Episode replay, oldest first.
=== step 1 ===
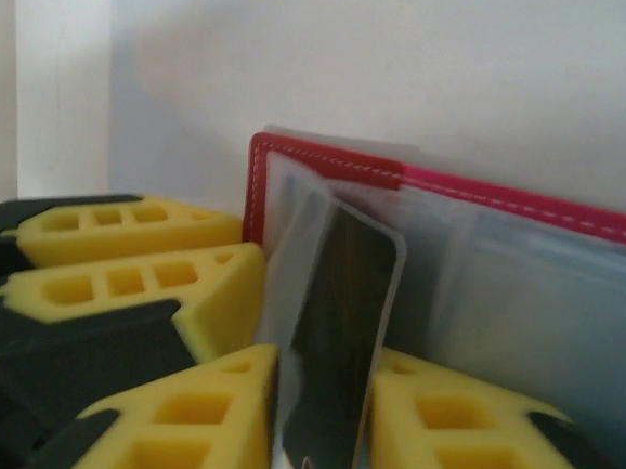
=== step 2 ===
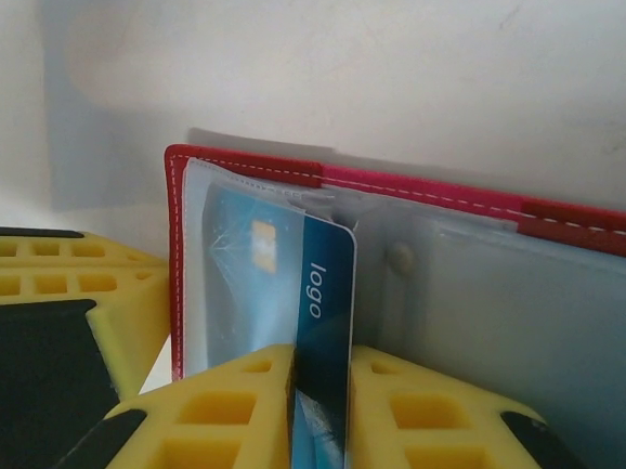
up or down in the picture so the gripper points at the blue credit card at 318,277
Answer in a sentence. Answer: Seen from the hand camera, aiming at the blue credit card at 318,277 calls for a shift up.
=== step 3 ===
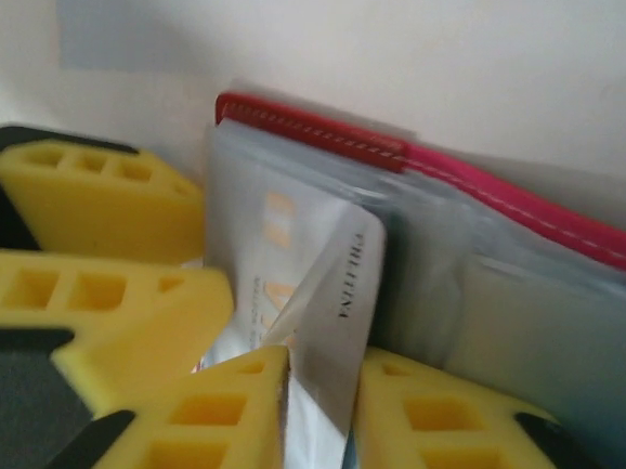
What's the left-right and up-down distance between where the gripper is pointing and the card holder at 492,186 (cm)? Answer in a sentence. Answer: To point right at the card holder at 492,186, I need to shift 3 centimeters right and 4 centimeters up.
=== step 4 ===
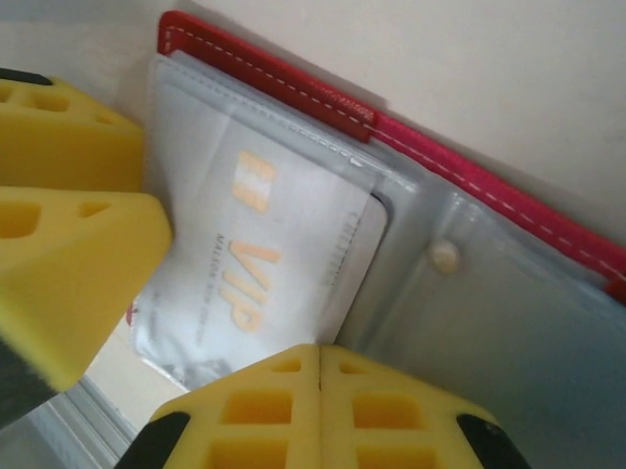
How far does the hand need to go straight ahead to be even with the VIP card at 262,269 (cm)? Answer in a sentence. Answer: Moving straight along its axis, the tool tip reaches the level of the VIP card at 262,269 after 1 centimeter.
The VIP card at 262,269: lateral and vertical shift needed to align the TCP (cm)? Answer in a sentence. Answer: For a straight-on approach to the VIP card at 262,269, shift the end effector 1 centimeter left and 2 centimeters up.
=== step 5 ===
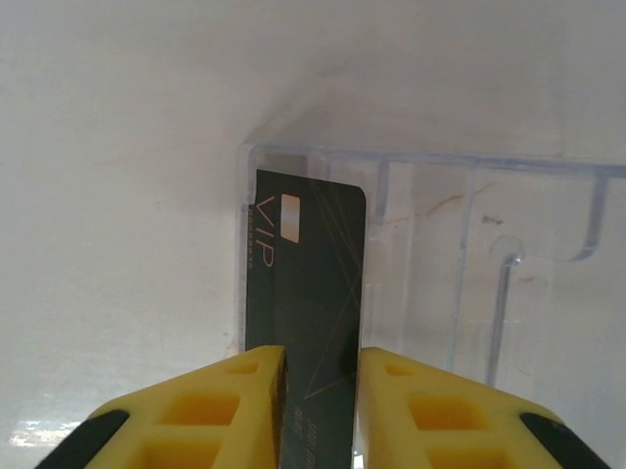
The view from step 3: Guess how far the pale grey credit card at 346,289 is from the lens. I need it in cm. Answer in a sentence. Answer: Seen from the camera, the pale grey credit card at 346,289 lies at a depth of 8 centimeters.
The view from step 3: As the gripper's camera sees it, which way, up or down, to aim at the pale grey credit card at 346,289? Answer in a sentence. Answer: Per the wrist feed, pointing the jaws at the pale grey credit card at 346,289 needs a move up.
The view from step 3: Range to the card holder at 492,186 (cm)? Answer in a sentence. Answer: Measured from the camera, the card holder at 492,186 is 7 centimeters away.
